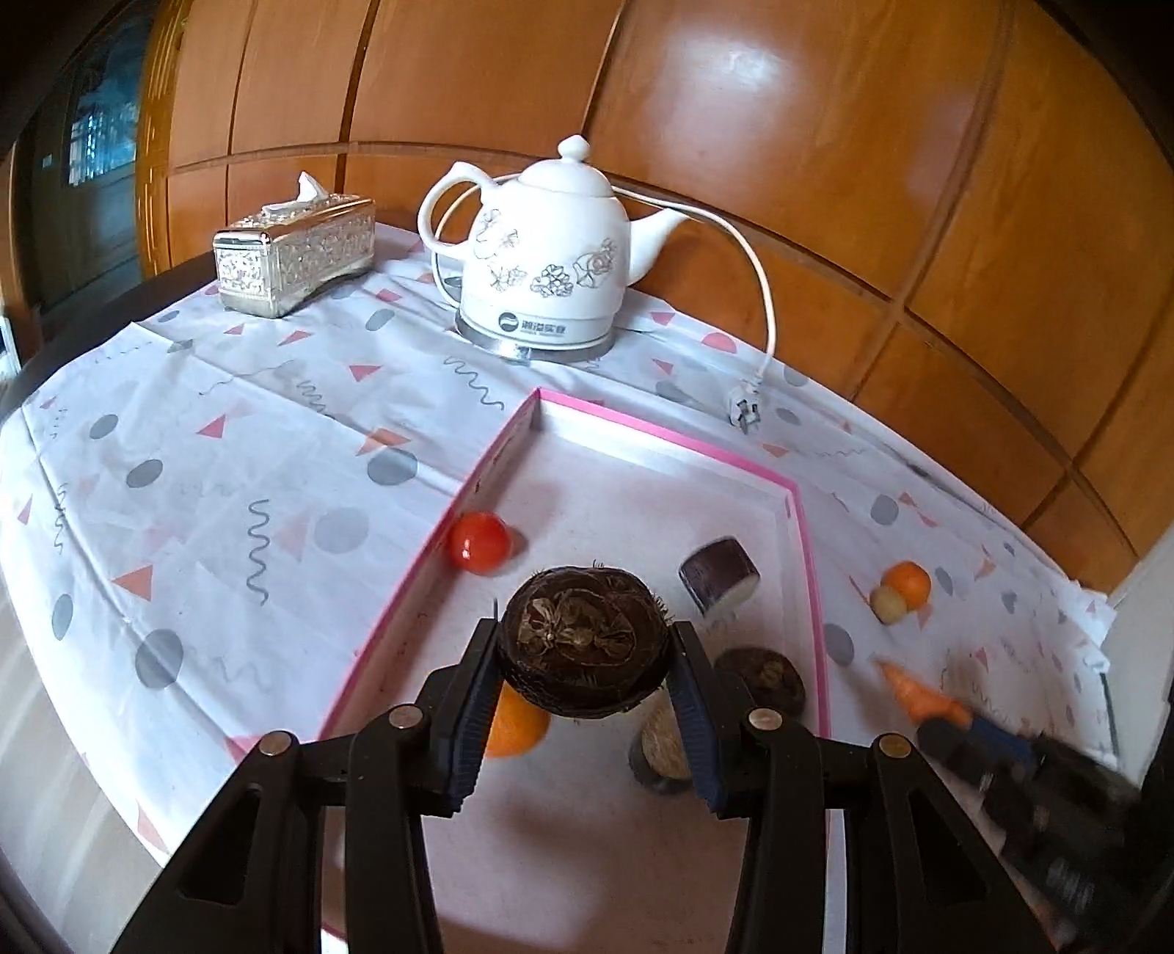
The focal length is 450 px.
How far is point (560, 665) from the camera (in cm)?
10.0
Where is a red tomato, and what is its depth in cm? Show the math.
Location: (481, 541)
Edges: (448, 543), (511, 543)
Span in pixels = 511 - 448 = 63 px
True span: about 2.9 cm
Depth = focal length * true span / span in pixels = 450 * 2.9 / 63 = 20.7 cm
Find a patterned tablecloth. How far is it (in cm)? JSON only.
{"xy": [221, 456], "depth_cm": 21.9}
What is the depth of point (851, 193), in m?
0.31
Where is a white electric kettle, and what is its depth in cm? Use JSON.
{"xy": [547, 257], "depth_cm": 30.7}
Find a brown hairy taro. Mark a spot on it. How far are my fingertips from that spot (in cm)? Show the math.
Where the fingertips would meet: at (581, 628), depth: about 13.1 cm
Brown hairy taro: at (584, 643), depth: about 10.2 cm
Ahead = object depth - fingertip depth = 10.2 - 13.1 = -2.9 cm
Right of the fingertips: about 0.1 cm
Down from the fingertips: about -0.4 cm
Distance = sqrt(ahead^2 + right^2 + down^2) = sqrt((-2.9)^2 + 0.1^2 + (-0.4)^2) = 2.9 cm
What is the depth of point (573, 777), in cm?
15.4
